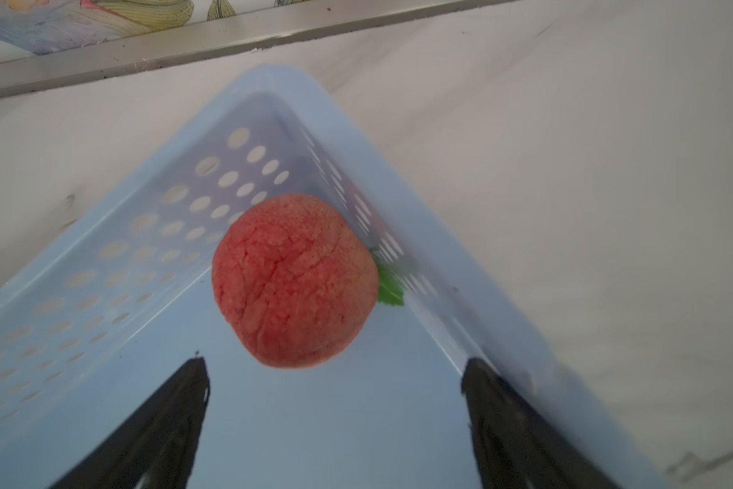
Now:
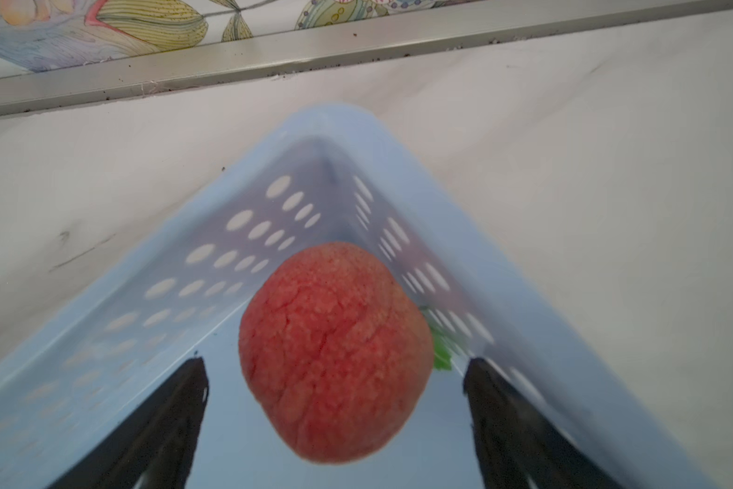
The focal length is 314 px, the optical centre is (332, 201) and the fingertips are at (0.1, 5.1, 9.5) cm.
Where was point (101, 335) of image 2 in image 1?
[96, 262]
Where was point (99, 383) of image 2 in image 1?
[101, 311]
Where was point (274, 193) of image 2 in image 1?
[236, 145]
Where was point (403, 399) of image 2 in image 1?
[344, 315]
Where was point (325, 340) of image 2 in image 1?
[276, 266]
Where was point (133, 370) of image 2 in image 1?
[130, 306]
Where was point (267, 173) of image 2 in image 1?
[225, 124]
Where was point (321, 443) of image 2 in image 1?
[274, 347]
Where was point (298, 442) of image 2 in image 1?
[257, 348]
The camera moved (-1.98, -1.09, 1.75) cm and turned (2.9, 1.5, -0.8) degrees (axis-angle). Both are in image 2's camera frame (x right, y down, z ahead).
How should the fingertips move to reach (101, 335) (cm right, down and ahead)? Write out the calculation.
In image 1: (96, 262)
Lens distortion: small
Corrected for the turn = (96, 262) rotated by (-2.9, -1.5, 0.8) degrees = (79, 277)
Parallax in y = 277 − 335 = -58 px
Pixels from centre = 277 − 201 = 76 px
Depth = (focal length × move down − pixels from centre × move ahead) ÷ parallax = (314 × (-1.09) − 76 × 1.75) ÷ (-58) = (-342.26 − 133) ÷ (-58) = -475.26 ÷ (-58) = 8.2 cm
Right of the camera ≈ -6.0 cm
Down from the camera ≈ 3.3 cm
From the fingertips = (right, down, depth) − fingertips = (-6.0, 3.3, 8.2) − (0.1, 5.1, 9.5) = (-6.1, -1.8, -1.3) cm
Would the fingertips close on that exact spot? no
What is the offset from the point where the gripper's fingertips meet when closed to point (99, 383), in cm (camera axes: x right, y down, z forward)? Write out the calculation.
In image 1: (101, 311)
Lens distortion: small
Corrected for the turn = (101, 311) rotated by (-2.9, -1.5, 0.8) degrees = (82, 328)
Parallax in y = 328 − 383 = -55 px
Pixels from centre = 328 − 201 = 127 px
Depth = (focal length × move down − pixels from centre × move ahead) ÷ parallax = (314 × (-1.09) − 127 × 1.75) ÷ (-55) = (-342.26 − 222.25) ÷ (-55) = -564.51 ÷ (-55) = 10.3 cm
Right of the camera ≈ -7.7 cm
Down from the camera ≈ 5.6 cm
From the fingertips = (right, down, depth) − fingertips = (-7.7, 5.6, 10.3) − (0.1, 5.1, 9.5) = (-7.8, 0.5, 0.8) cm
Would the fingertips close on that exact spot? no
